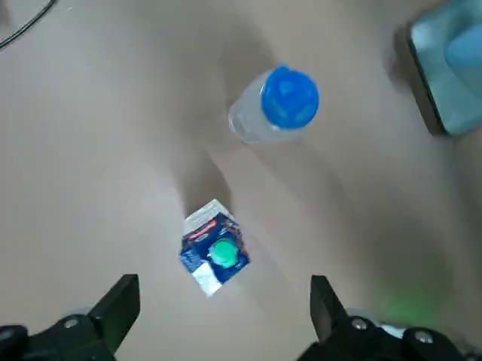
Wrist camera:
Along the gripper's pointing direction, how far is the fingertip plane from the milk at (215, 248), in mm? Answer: about 208 millimeters
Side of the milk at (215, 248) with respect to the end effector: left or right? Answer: left
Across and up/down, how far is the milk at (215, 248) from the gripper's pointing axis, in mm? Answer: left by 30 millimeters, down by 57 millimeters
